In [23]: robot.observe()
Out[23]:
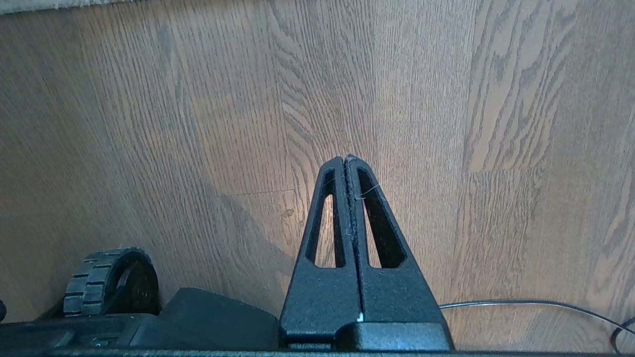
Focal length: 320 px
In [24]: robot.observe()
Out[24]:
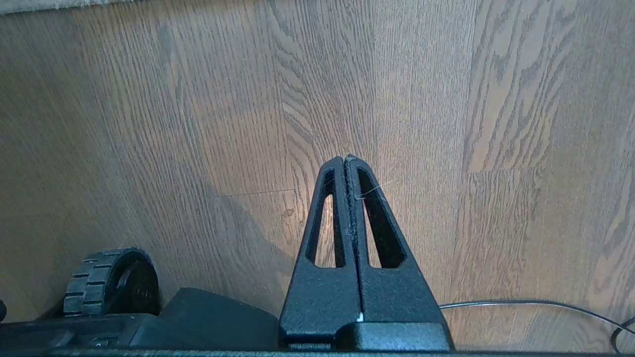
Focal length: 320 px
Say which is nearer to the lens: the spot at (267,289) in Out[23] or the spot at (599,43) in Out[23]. spot at (599,43) in Out[23]
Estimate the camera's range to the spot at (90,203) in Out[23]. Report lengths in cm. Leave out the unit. 49.4
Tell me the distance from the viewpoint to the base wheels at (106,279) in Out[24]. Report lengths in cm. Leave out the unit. 42.8
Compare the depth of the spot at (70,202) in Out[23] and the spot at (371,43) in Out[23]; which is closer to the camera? spot at (371,43) in Out[23]
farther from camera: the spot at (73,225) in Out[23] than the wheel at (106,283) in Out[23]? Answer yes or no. Yes
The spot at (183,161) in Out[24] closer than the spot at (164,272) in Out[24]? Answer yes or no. Yes
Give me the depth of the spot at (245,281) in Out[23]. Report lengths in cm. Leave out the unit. 55.3
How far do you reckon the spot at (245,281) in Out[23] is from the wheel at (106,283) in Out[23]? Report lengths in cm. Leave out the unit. 20.5
